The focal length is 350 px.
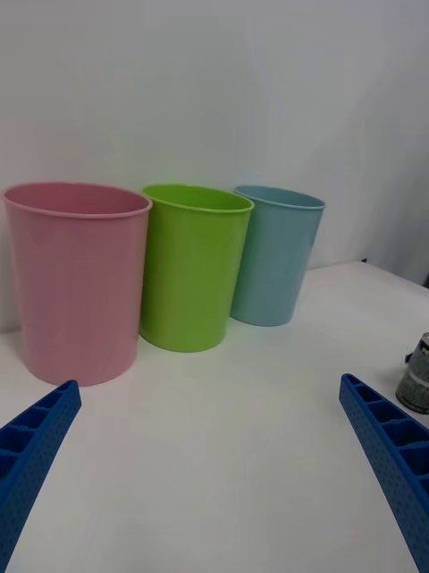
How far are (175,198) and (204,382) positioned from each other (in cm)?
29.6

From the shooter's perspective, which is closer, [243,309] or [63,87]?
[63,87]

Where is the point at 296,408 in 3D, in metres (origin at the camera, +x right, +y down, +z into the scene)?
(0.107, 0.155, 0.452)

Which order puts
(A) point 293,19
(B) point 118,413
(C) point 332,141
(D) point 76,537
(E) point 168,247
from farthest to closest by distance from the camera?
(C) point 332,141
(A) point 293,19
(E) point 168,247
(B) point 118,413
(D) point 76,537

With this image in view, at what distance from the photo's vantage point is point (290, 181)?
744mm

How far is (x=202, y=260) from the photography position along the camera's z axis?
0.474 metres

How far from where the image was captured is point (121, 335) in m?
0.444

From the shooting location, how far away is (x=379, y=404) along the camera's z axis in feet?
0.427

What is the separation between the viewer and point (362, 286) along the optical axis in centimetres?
87.1

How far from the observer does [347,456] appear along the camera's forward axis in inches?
15.53

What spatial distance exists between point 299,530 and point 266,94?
644 mm

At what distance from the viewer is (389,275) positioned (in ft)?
3.202

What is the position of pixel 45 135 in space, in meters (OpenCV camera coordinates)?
(-0.219, -0.199, 0.454)

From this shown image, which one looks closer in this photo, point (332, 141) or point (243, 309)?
point (243, 309)

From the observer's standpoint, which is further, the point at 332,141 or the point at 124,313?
the point at 332,141

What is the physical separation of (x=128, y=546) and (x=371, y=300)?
27.36 inches

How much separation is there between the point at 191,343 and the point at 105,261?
20.5cm

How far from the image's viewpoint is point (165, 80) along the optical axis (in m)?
0.507

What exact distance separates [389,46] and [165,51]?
0.557 metres

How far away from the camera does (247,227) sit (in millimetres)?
508

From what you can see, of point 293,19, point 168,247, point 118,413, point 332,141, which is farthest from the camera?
point 332,141

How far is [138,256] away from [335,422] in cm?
31.9

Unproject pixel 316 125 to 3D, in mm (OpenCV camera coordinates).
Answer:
(217, -340, 732)
